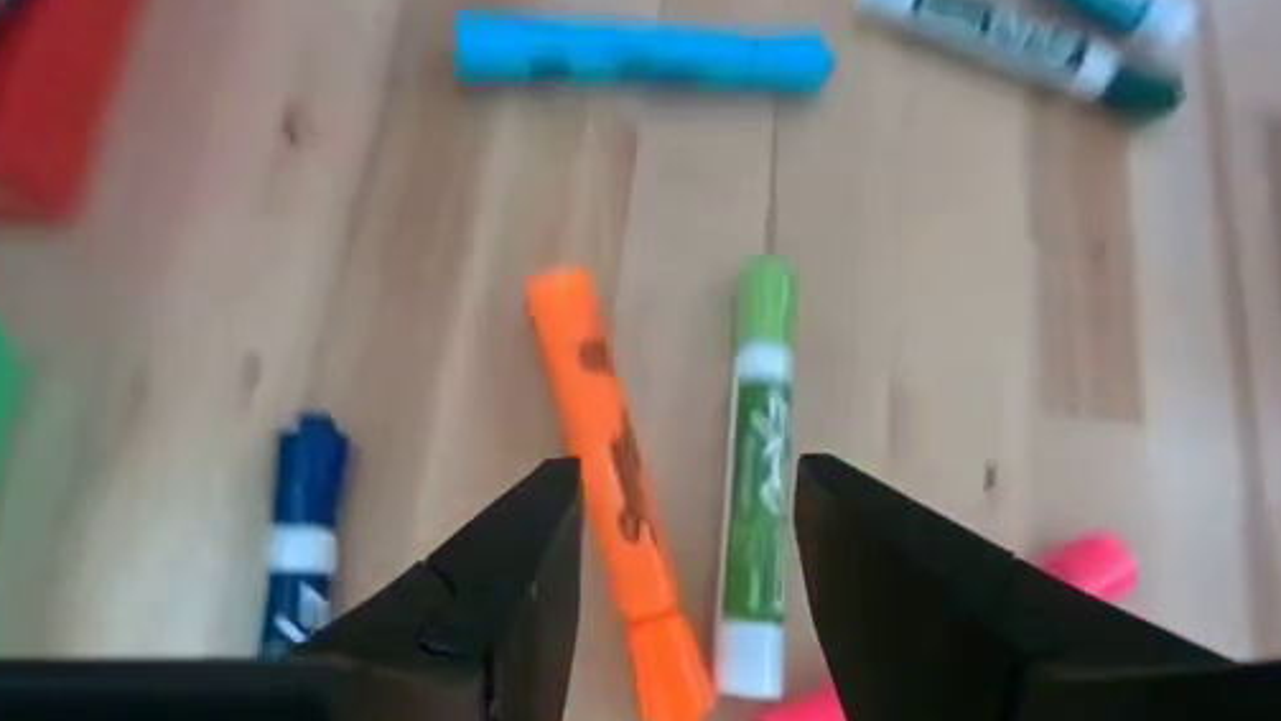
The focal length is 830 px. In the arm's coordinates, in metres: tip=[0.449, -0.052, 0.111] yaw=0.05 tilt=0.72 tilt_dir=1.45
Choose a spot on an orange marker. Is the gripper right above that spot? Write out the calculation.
Orange marker: pixel (609, 487)
Where the gripper would land: (603, 578)
Gap right in the picture ≈ 0.001 m
Gap up in the picture ≈ 0.023 m
Picture right, in the arm's axes = (cos(yaw), sin(yaw)) = (cos(0.05), sin(0.05)) = (0.999, 0.050)
Picture up, in the arm's axes = (-sin(yaw), cos(yaw)) = (-0.050, 0.999)
Move = gap right × picture right + gap up × picture up = 0.001 × (0.999, 0.050) + 0.023 × (-0.050, 0.999) = (0.000, 0.023) m
New position = tip + move = (0.449, -0.052) + (0.000, 0.023) = (0.449, -0.029) m
Distance to move = √(0.000² + 0.023²) = 0.023 m
Lined up (within 0.02 m)? 0.023 ≥ 0.02, so no
